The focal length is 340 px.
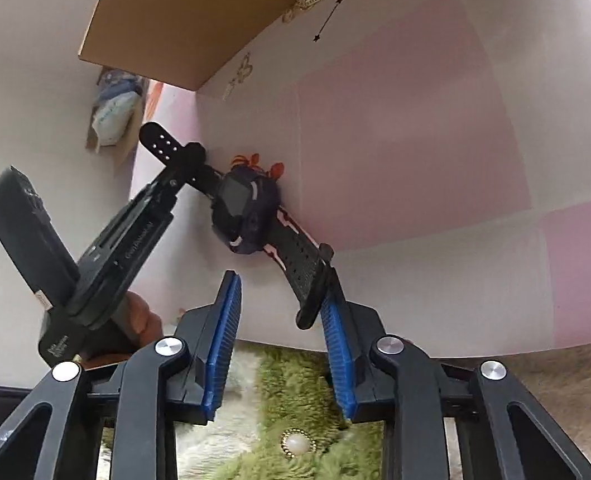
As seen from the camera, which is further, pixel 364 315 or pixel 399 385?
pixel 364 315

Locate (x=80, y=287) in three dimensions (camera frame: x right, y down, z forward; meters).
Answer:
(-0.145, 0.036, 0.201)

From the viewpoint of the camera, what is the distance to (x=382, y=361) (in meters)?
0.084

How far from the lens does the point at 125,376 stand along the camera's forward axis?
7.4 centimetres

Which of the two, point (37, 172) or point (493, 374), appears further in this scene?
point (37, 172)

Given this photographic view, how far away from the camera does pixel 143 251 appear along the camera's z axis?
227 mm

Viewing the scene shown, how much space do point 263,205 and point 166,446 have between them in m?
0.143

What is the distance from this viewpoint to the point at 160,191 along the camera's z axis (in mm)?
243

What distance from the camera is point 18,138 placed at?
0.978m

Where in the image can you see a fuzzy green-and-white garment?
(270, 446)

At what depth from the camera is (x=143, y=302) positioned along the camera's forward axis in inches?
10.55

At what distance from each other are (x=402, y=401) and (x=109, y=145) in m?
1.510

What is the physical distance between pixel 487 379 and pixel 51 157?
1.474 meters

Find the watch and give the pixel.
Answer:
(248, 204)

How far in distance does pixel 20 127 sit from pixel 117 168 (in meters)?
0.470

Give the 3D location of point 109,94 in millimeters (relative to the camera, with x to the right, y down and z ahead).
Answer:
(-696, -527, 1059)

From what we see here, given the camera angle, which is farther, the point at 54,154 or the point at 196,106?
the point at 54,154

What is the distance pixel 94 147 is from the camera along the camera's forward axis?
121.9cm

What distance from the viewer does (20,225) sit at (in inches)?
6.92
